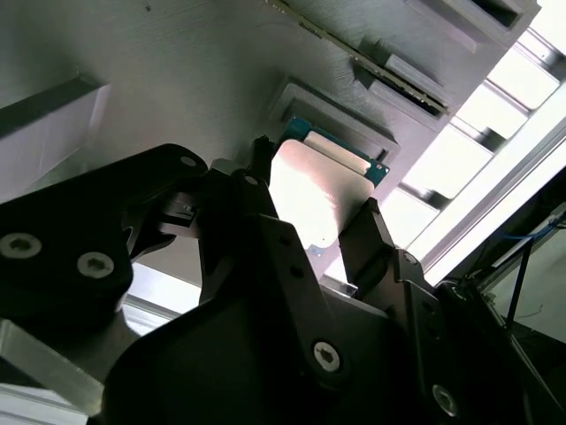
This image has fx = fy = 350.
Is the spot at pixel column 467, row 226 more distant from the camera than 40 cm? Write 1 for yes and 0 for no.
0

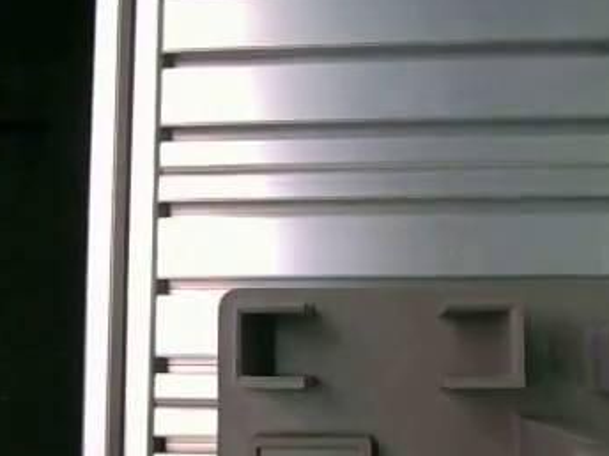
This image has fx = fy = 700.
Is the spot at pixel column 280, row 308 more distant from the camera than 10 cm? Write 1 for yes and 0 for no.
1

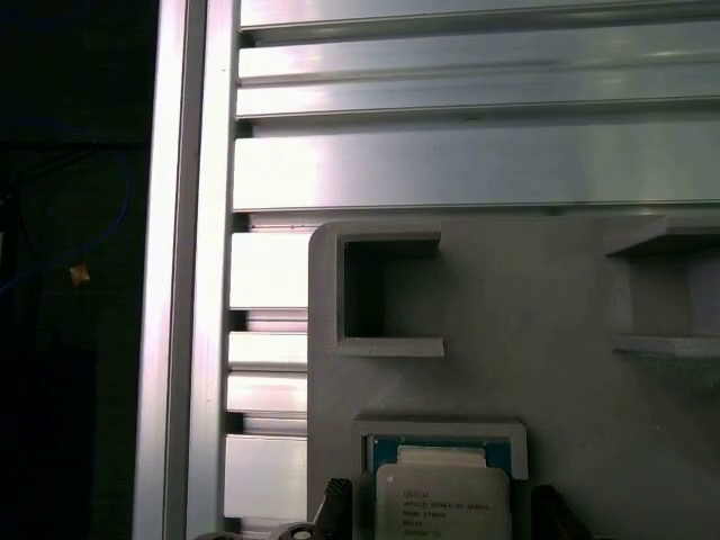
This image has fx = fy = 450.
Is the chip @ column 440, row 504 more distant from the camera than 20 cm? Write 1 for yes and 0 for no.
0

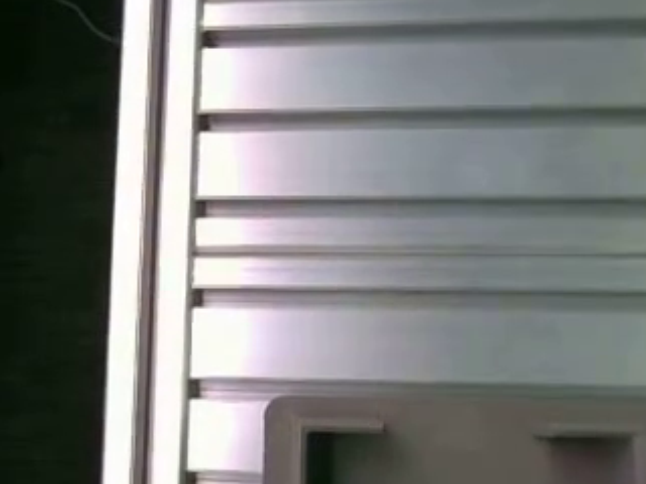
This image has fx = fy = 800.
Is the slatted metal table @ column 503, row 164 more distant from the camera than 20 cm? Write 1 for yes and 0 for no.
1

